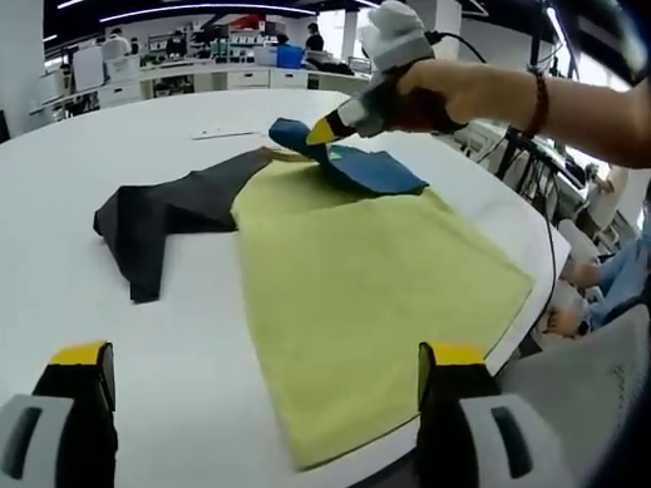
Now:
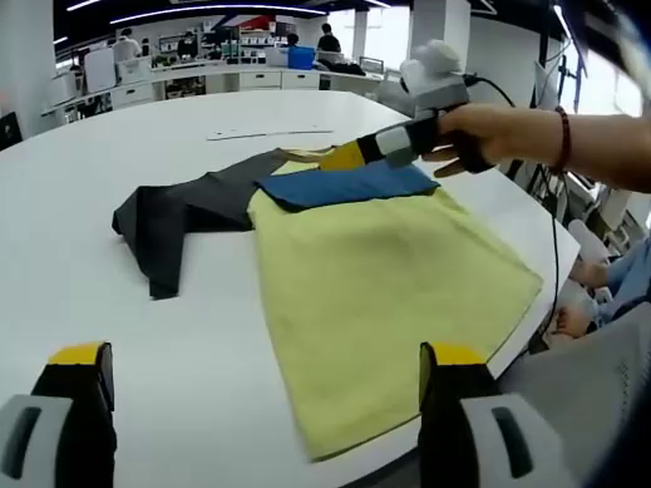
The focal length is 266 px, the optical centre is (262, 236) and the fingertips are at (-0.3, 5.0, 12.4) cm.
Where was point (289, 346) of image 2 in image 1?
[272, 351]
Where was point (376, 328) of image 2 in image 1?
[362, 331]
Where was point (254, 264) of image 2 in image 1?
[237, 265]
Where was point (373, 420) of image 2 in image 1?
[361, 427]
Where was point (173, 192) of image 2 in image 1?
[156, 192]
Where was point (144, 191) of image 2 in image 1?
[126, 191]
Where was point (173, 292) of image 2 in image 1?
[154, 295]
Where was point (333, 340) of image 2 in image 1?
[317, 344]
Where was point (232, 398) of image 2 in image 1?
[215, 405]
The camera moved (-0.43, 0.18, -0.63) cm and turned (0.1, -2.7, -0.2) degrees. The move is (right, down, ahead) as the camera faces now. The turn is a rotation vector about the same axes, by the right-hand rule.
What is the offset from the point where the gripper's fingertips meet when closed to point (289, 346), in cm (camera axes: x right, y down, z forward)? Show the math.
Same point in image 1: (272, 351)
Lens distortion: small
With the camera's turn undone = (272, 351) rotated by (-0.1, 2.7, 0.2) degrees = (284, 352)
Parallax in y = 352 − 346 = 6 px, too small to triangulate
Depth ≈ 18.9 cm
Right of the camera ≈ 2.0 cm
Down from the camera ≈ 8.4 cm
From the fingertips = (right, down, depth) − fingertips = (2.0, 8.4, 18.9) − (-0.3, 5.0, 12.4) = (2.3, 3.4, 6.5) cm
Between the fingers? no
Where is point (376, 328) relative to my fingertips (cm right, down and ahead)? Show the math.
Same point in image 1: (362, 331)
Lens distortion: too large to triangulate
Depth ≈ 19.4 cm
Right of the camera ≈ 9.4 cm
Down from the camera ≈ 7.5 cm
From the fingertips = (right, down, depth) − fingertips = (9.4, 7.5, 19.4) − (-0.3, 5.0, 12.4) = (9.7, 2.5, 7.0) cm
Between the fingers? no
